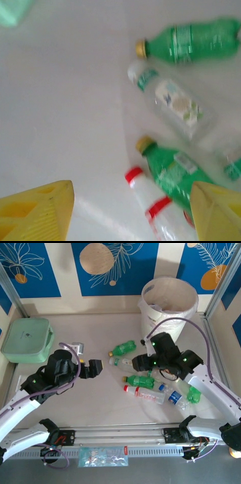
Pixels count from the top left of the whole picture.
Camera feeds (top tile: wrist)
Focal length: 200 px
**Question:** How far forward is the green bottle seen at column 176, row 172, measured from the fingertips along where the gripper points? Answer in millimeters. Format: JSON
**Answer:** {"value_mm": 130}

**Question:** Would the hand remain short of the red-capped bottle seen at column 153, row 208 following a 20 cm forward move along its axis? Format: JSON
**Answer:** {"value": false}

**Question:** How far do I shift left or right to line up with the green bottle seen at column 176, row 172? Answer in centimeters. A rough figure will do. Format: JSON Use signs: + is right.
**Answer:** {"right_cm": 6}

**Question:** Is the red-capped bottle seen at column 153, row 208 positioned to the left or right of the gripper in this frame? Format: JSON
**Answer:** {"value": "right"}

